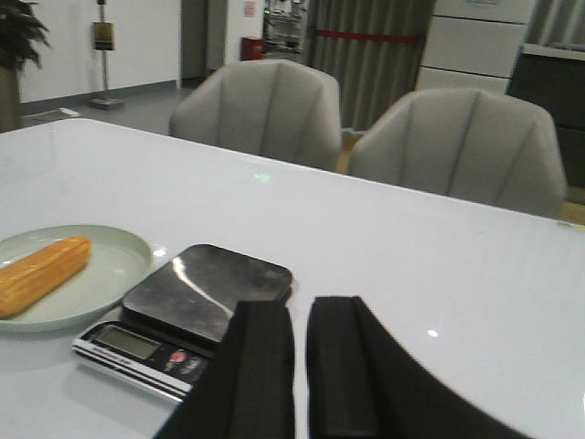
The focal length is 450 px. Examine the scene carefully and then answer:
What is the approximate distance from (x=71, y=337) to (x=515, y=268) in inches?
22.22

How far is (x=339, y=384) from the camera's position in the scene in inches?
3.24

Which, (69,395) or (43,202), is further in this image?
(43,202)

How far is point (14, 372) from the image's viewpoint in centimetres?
39.4

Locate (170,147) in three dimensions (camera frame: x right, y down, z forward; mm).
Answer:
(-263, -135, 993)

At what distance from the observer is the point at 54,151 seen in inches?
35.74

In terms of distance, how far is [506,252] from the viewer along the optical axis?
2.224 feet

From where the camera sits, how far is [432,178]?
1.149 metres

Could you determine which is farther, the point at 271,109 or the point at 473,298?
the point at 271,109

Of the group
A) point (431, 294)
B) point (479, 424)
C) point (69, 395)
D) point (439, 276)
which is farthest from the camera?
point (439, 276)

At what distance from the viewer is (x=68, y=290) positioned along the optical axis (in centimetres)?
48.9

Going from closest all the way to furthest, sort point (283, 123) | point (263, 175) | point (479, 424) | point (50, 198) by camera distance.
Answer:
point (479, 424) < point (50, 198) < point (263, 175) < point (283, 123)

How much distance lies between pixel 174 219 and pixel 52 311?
0.253 meters

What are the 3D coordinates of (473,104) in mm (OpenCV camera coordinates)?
(454, -257, 1118)

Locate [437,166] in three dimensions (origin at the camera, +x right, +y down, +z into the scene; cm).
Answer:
(37.3, -10.6, 114.1)

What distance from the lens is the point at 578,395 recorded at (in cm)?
42.8

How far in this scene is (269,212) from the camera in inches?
28.90

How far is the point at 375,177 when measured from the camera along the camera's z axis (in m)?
1.134

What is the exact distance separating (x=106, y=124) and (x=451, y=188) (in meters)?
0.872

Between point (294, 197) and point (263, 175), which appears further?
point (263, 175)

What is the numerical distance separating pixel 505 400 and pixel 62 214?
61.1 cm

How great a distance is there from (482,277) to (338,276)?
19.7 centimetres

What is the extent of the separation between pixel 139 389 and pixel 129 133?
0.796 meters
